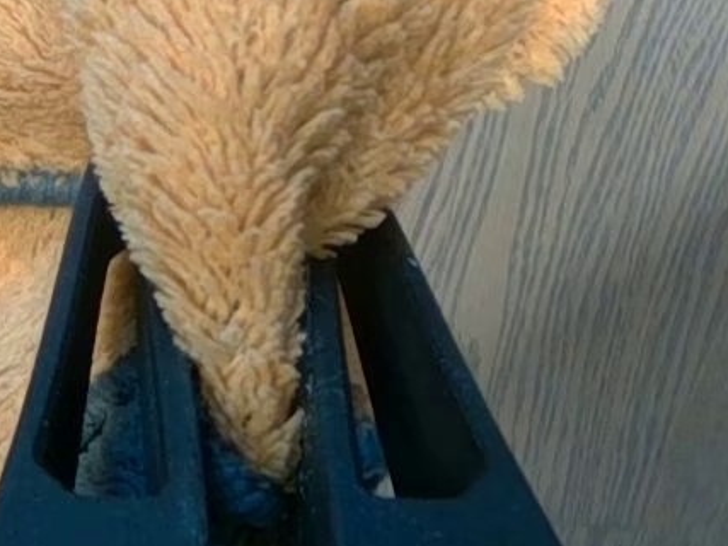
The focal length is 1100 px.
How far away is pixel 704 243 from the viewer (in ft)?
1.586

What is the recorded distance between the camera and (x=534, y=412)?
0.514 metres

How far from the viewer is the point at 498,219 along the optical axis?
466 mm

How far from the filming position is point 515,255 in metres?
0.475

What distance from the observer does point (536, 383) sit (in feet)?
1.663

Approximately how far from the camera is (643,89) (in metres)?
0.448

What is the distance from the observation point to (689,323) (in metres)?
0.501
